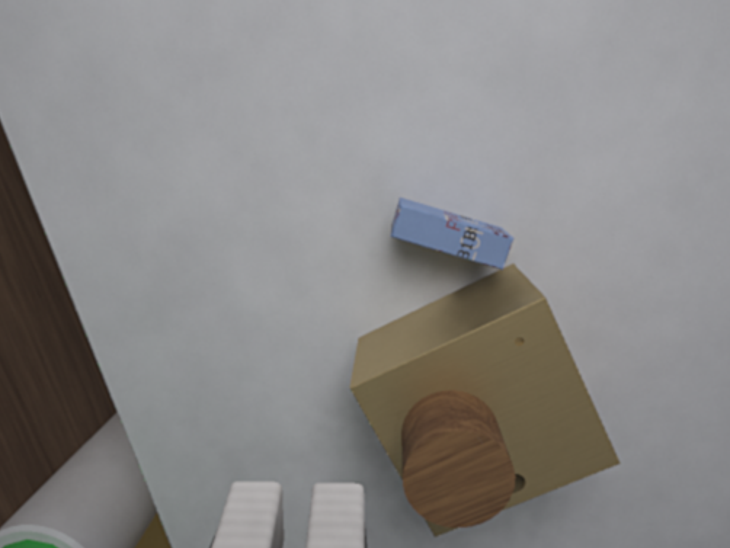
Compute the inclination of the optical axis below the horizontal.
77 degrees
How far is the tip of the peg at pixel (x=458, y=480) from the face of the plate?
0.042 m
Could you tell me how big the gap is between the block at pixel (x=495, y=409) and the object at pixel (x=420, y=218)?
0.010 m
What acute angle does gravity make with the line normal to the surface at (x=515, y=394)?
0 degrees
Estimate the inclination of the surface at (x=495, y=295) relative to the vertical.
0 degrees
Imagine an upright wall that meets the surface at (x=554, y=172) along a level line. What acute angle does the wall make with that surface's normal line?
0 degrees
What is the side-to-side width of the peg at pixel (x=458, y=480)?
0.050 m
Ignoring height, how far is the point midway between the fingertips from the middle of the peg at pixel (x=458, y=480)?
0.092 m
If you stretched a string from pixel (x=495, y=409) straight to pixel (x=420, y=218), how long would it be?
0.105 m
